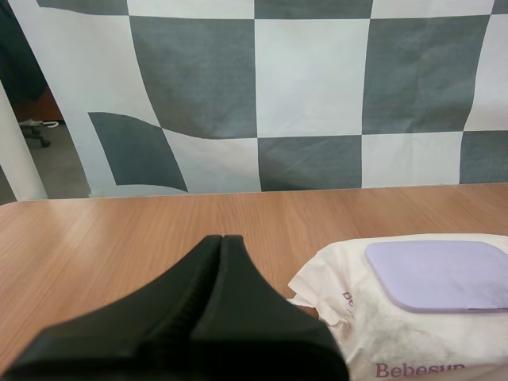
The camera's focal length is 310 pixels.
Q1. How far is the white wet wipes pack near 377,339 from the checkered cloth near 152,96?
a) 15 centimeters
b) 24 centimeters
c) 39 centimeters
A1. c

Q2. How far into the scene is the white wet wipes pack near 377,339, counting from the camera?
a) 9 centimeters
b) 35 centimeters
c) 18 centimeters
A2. c

